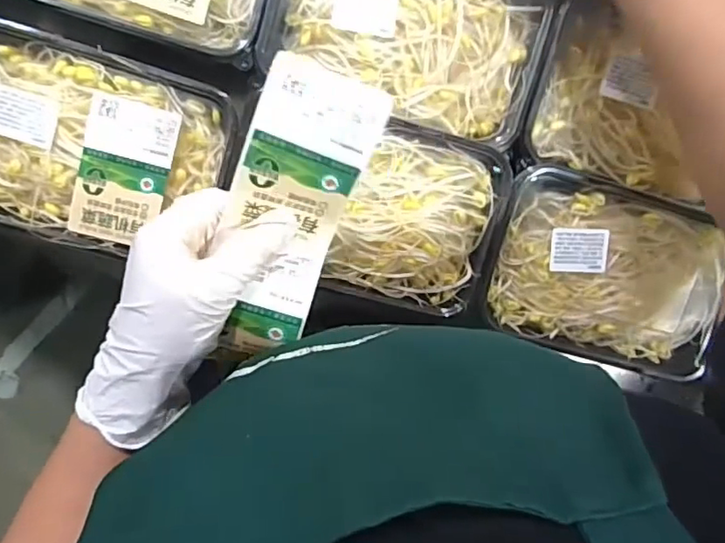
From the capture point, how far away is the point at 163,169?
1.165ft

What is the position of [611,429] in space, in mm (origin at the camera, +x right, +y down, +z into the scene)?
(96, 61, 213)

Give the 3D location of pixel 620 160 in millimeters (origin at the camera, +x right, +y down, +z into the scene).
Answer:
(183, -79, 390)

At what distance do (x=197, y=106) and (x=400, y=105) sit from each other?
0.442 feet

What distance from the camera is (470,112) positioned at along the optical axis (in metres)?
0.377

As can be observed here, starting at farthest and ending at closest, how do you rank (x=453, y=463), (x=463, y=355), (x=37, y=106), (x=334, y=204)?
1. (x=37, y=106)
2. (x=334, y=204)
3. (x=463, y=355)
4. (x=453, y=463)

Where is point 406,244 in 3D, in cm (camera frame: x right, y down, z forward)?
(3.0, -1.9, 37.3)

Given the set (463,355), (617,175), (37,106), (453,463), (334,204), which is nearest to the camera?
(453,463)

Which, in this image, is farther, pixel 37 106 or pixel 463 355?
pixel 37 106

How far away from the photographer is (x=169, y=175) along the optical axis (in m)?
0.359

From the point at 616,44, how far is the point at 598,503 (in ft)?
1.007

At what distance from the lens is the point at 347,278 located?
0.385 meters

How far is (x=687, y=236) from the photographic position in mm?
394

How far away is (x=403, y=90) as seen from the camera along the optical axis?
1.219ft

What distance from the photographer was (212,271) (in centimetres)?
27.3

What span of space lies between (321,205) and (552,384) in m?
0.143

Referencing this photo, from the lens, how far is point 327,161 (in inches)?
10.65

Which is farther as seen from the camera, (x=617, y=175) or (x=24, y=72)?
(x=617, y=175)

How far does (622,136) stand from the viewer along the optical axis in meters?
0.381

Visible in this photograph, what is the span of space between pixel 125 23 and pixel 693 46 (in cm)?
33.5

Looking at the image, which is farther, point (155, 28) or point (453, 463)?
point (155, 28)

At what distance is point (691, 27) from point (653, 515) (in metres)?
0.254

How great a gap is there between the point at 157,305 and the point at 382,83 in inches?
8.26
